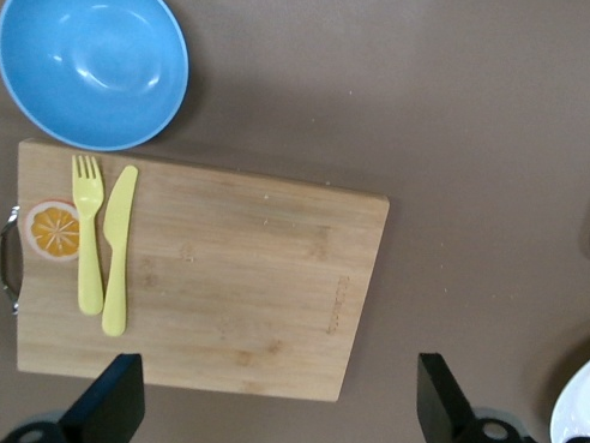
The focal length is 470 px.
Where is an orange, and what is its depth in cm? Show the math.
Pixel: (52, 231)
Endpoints: (24, 231), (78, 231)
Size in pixels = 78 − 24 = 54 px
Real size ≈ 4.7 cm
Distance = focal length × real size ÷ size in pixels = 470 × 4.7 ÷ 54 = 40.9 cm
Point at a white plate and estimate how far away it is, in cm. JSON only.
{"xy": [585, 411], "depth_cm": 55.3}
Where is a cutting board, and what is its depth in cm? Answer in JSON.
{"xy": [250, 267], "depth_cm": 44.3}
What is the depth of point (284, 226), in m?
0.432
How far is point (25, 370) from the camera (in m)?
0.457
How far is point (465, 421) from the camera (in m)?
0.113
